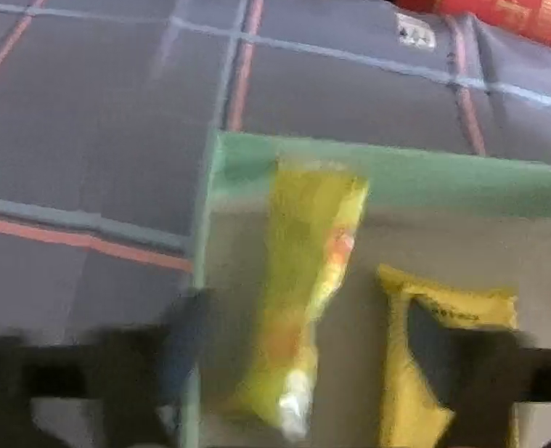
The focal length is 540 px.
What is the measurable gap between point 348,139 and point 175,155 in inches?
4.02

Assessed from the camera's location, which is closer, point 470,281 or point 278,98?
point 470,281

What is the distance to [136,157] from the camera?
279mm

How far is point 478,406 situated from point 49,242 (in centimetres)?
22.2

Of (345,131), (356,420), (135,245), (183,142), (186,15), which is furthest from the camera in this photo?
(186,15)

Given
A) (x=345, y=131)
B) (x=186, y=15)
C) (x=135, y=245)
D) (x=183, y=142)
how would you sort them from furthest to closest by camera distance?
1. (x=186, y=15)
2. (x=345, y=131)
3. (x=183, y=142)
4. (x=135, y=245)

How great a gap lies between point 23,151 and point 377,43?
0.806ft

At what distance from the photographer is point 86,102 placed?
0.977ft

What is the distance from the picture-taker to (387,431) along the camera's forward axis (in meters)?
0.20

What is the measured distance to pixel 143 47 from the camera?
0.33 metres

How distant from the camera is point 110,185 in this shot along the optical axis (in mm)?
268

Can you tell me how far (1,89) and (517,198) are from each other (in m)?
0.30

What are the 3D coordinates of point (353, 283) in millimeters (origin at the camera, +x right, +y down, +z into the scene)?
(36, 28, 247)

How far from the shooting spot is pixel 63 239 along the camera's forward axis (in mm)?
248

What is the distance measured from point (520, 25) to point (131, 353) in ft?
1.76

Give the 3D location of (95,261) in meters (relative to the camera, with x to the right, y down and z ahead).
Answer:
(-0.084, 0.018, 0.244)

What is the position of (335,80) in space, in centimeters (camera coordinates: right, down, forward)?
(3.8, -9.1, 33.6)

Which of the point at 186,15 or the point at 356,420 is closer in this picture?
the point at 356,420

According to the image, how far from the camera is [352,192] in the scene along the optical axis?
0.553ft

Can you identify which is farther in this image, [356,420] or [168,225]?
[168,225]

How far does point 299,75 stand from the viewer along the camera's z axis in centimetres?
33.5

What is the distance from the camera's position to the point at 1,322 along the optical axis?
220 mm

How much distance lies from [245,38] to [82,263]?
191 millimetres
